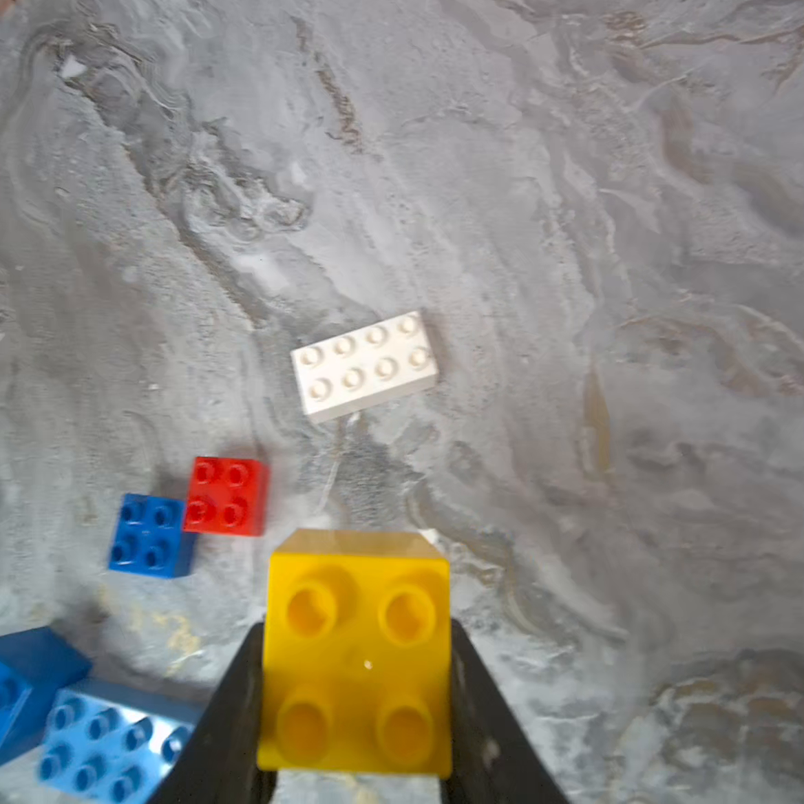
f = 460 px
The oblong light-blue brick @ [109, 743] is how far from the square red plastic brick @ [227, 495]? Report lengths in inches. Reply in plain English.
The direct distance between the square red plastic brick @ [227, 495] and the oblong light-blue brick @ [109, 743] works out to 4.2 in.

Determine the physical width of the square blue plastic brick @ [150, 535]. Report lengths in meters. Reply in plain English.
Measured across, the square blue plastic brick @ [150, 535] comes to 0.036 m.

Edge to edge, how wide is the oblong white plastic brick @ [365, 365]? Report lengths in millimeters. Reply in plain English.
The real-world width of the oblong white plastic brick @ [365, 365] is close to 35 mm.

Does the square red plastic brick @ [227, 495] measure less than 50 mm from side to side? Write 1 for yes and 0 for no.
1

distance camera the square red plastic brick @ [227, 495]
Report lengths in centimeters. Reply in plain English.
The range from the camera to the square red plastic brick @ [227, 495] is 21.3 cm.

